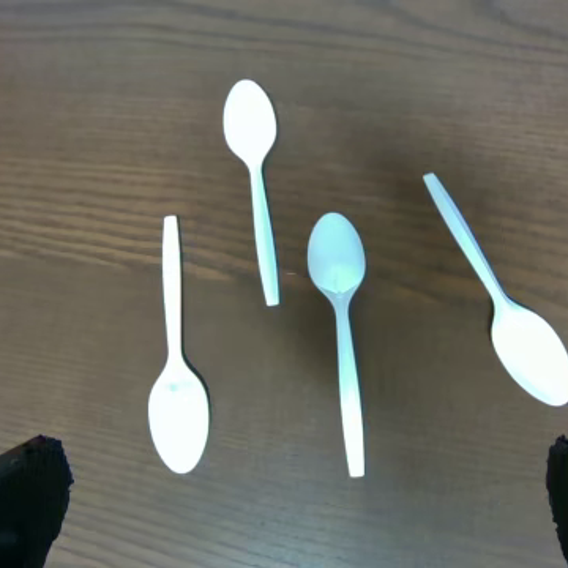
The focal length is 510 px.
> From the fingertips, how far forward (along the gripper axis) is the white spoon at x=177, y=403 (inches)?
7.1 in
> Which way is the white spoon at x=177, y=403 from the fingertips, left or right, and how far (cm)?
left by 7.6 cm
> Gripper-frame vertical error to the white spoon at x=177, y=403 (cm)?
down by 13.3 cm
